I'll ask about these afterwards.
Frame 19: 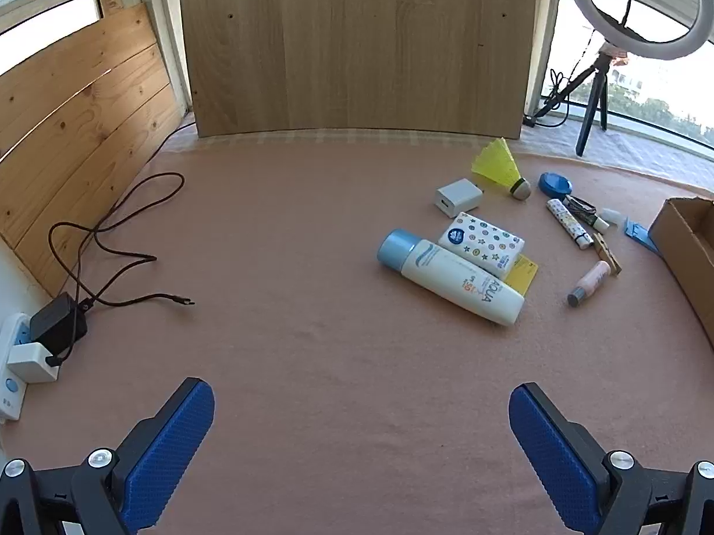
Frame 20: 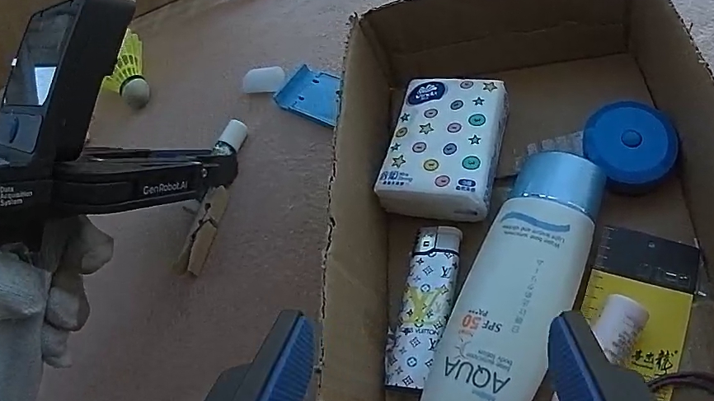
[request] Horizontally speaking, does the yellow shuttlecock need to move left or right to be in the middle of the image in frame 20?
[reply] Right
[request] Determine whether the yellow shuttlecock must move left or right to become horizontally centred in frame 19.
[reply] Left
